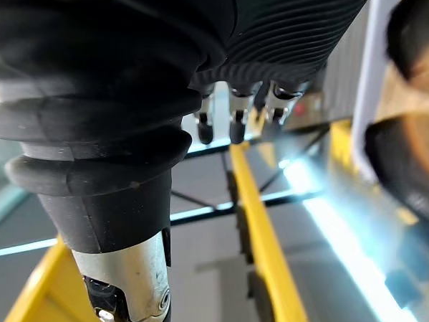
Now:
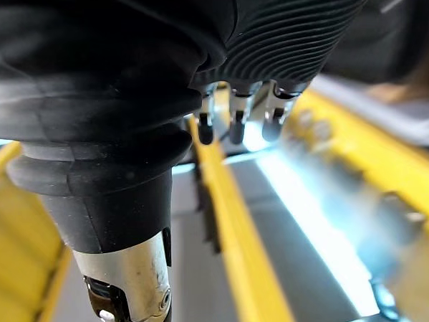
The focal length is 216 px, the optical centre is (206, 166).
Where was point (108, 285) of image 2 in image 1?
on the gripper
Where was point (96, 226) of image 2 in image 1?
on the gripper
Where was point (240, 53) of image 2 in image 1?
on the gripper
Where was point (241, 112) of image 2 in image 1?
on the gripper
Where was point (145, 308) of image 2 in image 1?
on the gripper
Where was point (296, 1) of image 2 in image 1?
on the gripper
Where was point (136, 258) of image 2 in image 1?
on the gripper
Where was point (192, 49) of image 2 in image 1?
on the gripper
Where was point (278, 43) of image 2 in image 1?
on the gripper
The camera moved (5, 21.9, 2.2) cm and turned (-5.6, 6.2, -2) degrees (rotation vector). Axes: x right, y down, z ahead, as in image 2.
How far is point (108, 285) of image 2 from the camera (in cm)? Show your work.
In image 1: it moves with the camera, so can't triangulate
Estimated depth ≈ 8.4 cm
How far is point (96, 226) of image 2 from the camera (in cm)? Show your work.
In image 1: it moves with the camera, so can't triangulate
Estimated depth ≈ 7.0 cm
